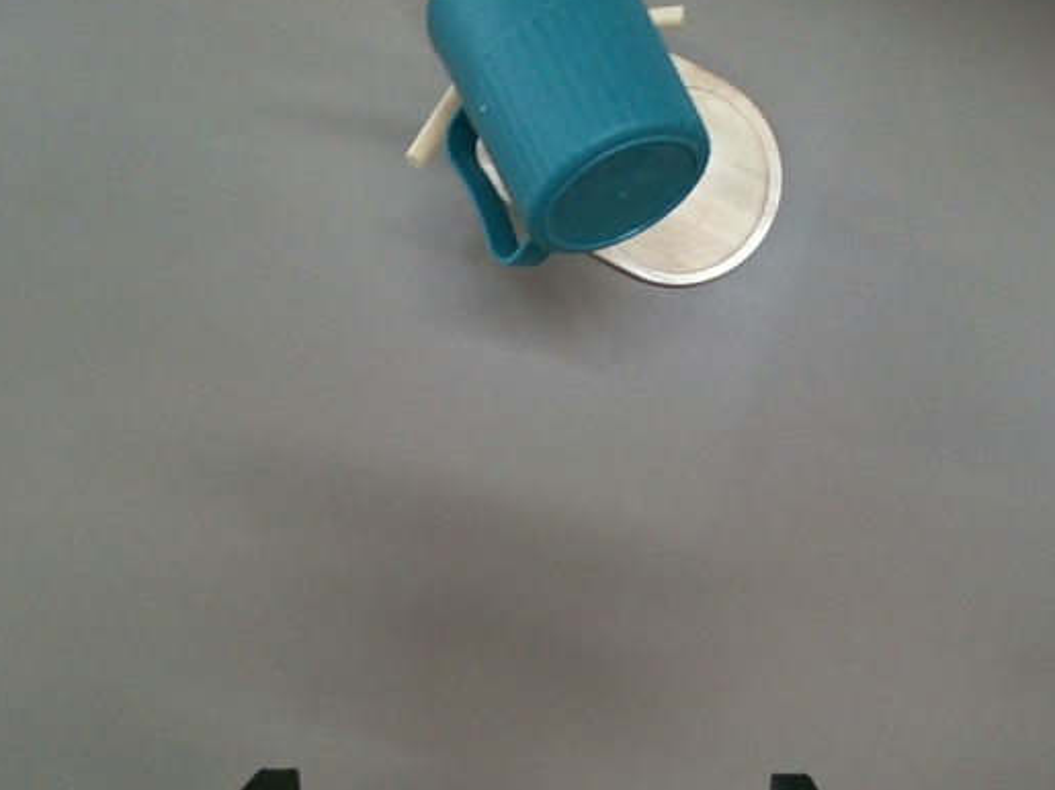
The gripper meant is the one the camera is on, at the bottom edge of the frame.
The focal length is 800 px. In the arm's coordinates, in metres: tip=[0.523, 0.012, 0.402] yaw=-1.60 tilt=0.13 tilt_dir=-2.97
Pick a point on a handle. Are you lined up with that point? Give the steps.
Handle: pixel (502, 238)
Going straight down, the gripper lands at: (558, 452)
Gap right in the picture ≈ -0.023 m
Gap up in the picture ≈ 0.133 m
Picture right, in the arm's axes = (cos(yaw), sin(yaw)) = (cos(-1.60), sin(-1.60)) = (-0.029, -1.000)
Picture up, in the arm's axes = (-sin(yaw), cos(yaw)) = (1.000, -0.029)
Move = gap right × picture right + gap up × picture up = -0.023 × (-0.029, -1.000) + 0.133 × (1.000, -0.029) = (0.134, 0.019) m
Goal = tip + move = (0.523, 0.012) + (0.134, 0.019) = (0.657, 0.031) m
Distance to move = √(0.134² + 0.019²) = 0.135 m
Lined up (within 0.02 m)? 0.135 ≥ 0.02, so no
